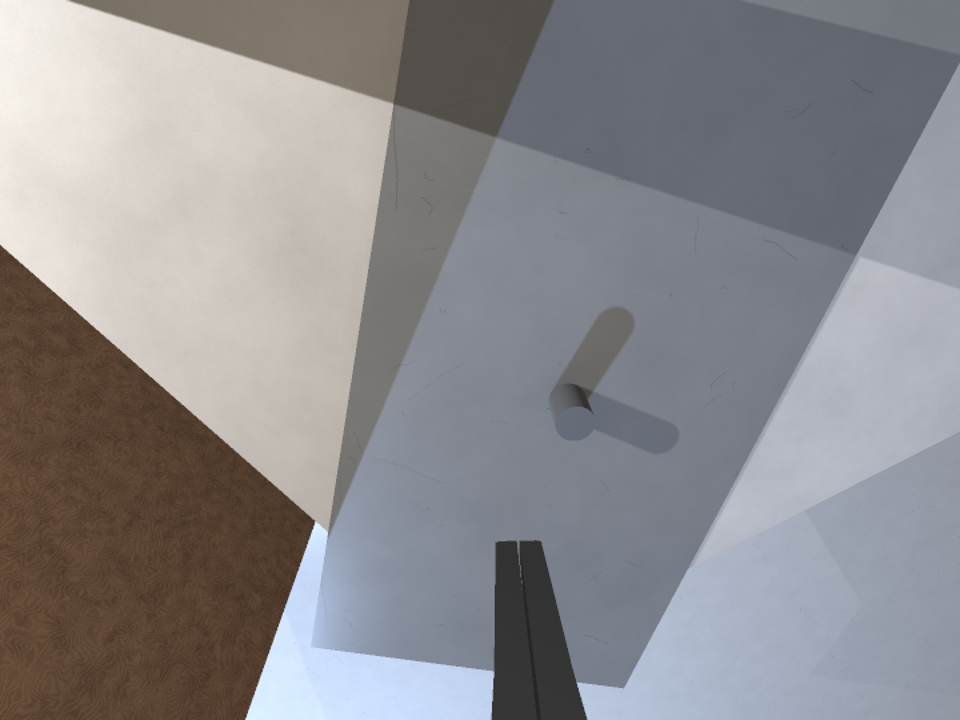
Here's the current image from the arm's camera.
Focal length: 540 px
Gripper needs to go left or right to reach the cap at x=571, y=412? Right
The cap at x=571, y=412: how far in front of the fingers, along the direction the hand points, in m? Approximately 0.120 meters
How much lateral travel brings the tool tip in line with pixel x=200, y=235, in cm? 15.3 centimeters to the left
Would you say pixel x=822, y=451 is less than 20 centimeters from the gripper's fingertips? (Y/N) N
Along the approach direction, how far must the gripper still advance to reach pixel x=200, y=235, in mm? Approximately 140 millimeters
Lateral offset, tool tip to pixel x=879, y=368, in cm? 22.2 centimeters to the right
